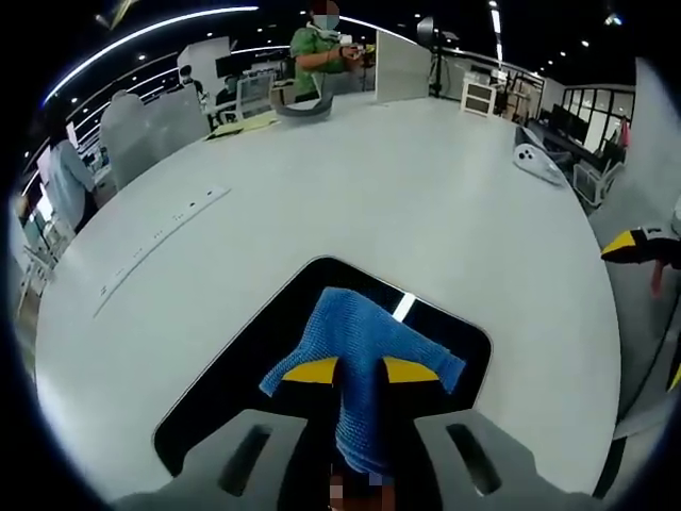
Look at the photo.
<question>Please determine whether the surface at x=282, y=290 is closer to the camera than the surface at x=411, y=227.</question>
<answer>yes</answer>
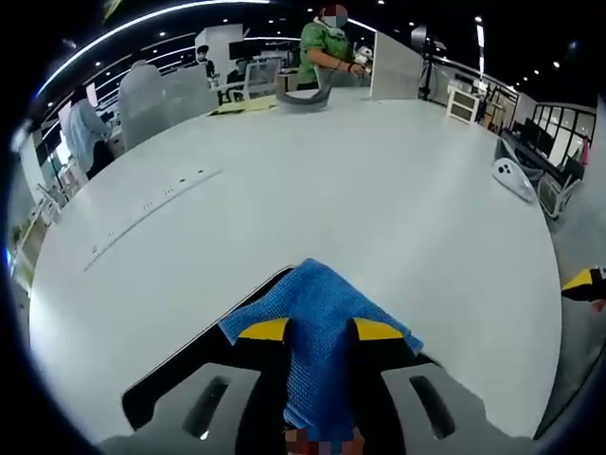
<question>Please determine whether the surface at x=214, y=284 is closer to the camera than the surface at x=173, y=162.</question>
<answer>yes</answer>
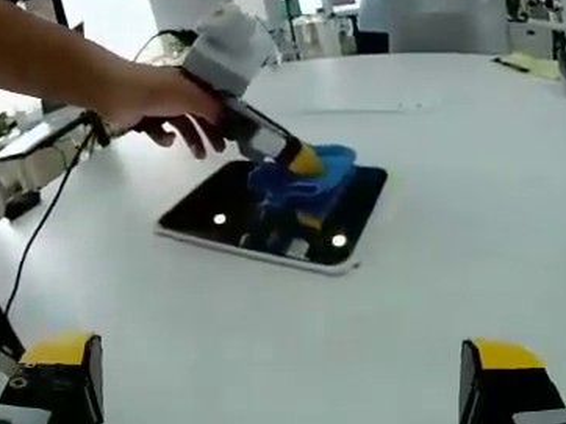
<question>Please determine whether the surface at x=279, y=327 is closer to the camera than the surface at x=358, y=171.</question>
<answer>yes</answer>
